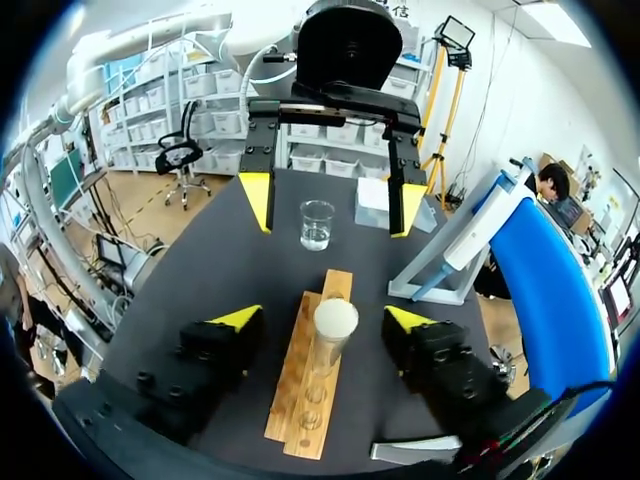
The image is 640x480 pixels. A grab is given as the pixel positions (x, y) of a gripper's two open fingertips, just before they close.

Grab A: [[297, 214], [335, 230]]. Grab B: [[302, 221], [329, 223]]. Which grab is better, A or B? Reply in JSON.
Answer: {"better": "A", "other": "too_narrow"}

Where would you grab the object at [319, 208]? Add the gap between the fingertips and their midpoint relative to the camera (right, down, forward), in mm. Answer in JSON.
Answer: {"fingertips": [[294, 220], [337, 224]], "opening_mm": 84, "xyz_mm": [-16, -21, 409]}

